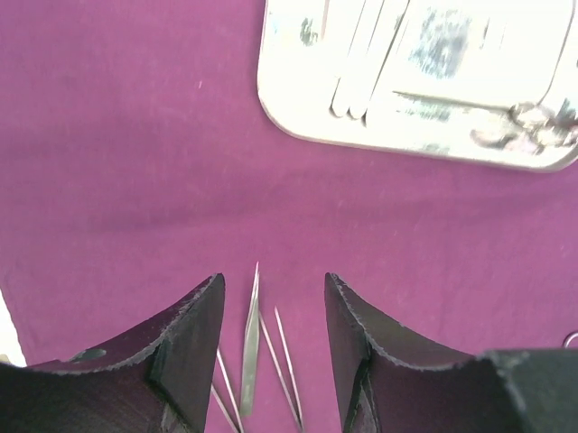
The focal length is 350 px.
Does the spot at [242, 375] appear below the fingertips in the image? yes
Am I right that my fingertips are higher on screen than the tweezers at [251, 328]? yes
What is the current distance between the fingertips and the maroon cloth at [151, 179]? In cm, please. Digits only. 11.9
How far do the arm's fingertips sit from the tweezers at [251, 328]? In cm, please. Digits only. 12.7
